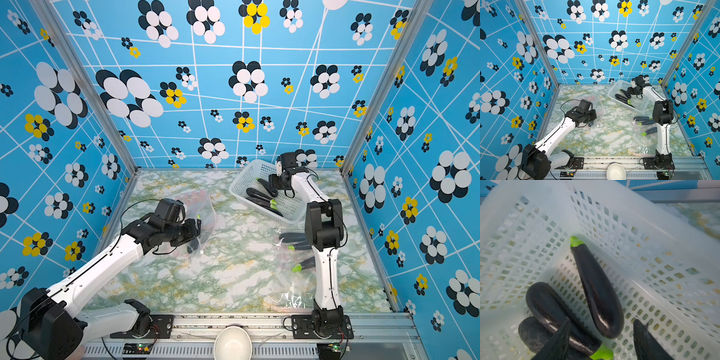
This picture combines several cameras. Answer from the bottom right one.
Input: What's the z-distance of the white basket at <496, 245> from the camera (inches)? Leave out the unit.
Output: 4.8
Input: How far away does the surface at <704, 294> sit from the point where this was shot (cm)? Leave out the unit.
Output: 9.4
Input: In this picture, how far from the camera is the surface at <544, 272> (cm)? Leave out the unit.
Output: 19.0
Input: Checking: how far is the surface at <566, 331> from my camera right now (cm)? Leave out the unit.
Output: 8.3
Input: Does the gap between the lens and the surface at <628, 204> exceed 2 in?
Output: yes
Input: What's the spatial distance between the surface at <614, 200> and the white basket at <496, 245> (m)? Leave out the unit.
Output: 0.149
